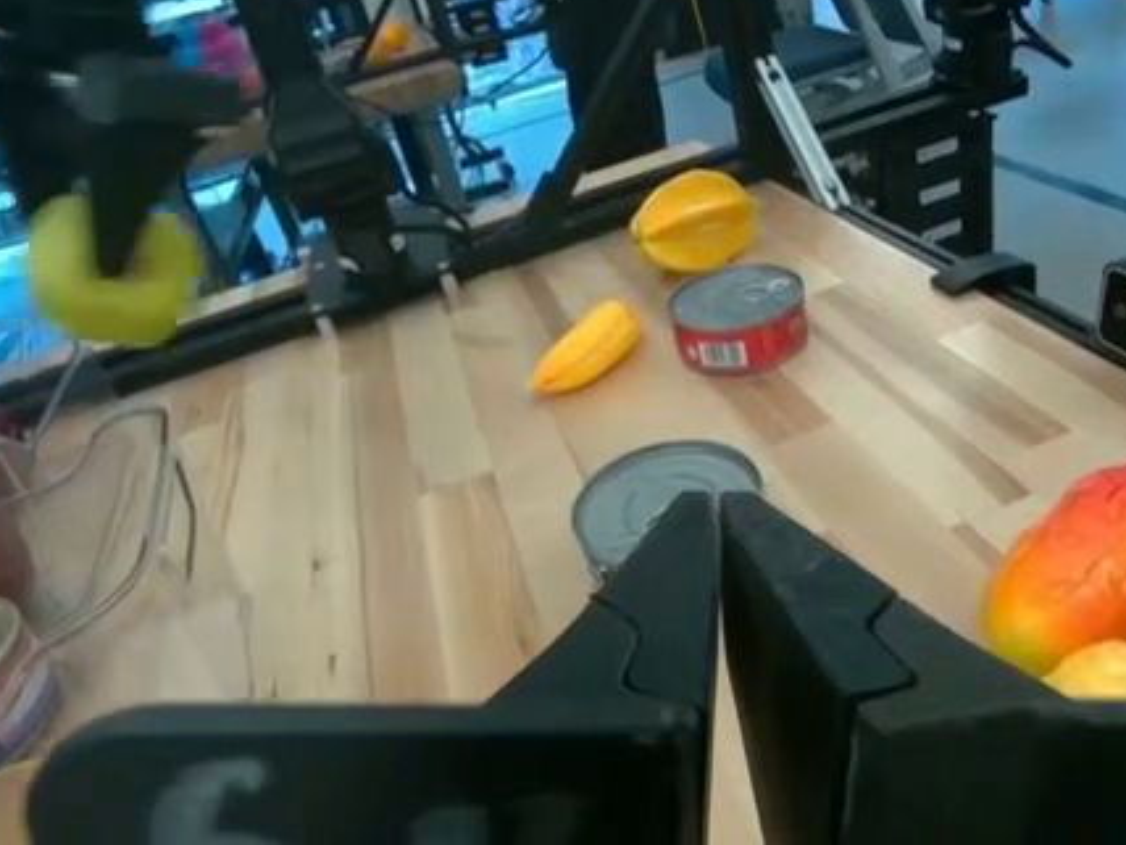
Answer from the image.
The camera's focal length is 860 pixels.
Q: If this photo were mirrored left to right, would the can near (735, 309) end up on the right half?
(1) no
(2) yes
A: 1
Q: Would the can near (735, 309) be cut away before the middle if you cropped the photo bit by bit from its right side?
(1) yes
(2) no
A: 1
